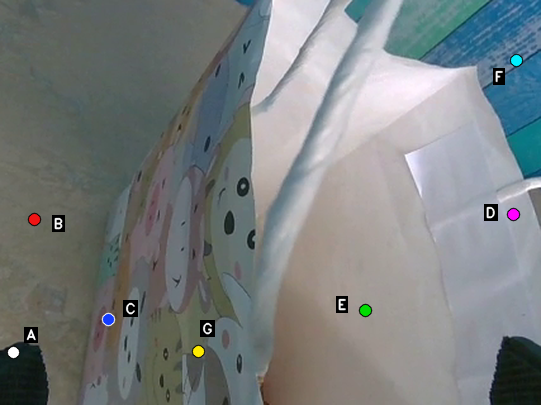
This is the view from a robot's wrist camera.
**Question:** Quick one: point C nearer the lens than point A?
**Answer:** no

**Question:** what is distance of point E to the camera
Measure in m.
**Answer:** 0.276m

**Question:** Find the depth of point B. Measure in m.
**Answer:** 0.362m

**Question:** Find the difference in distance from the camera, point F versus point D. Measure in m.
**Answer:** 0.374m

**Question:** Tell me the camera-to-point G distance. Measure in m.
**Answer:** 0.156m

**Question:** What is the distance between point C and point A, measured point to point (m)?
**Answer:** 0.219m

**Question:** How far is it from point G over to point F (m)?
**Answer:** 0.578m

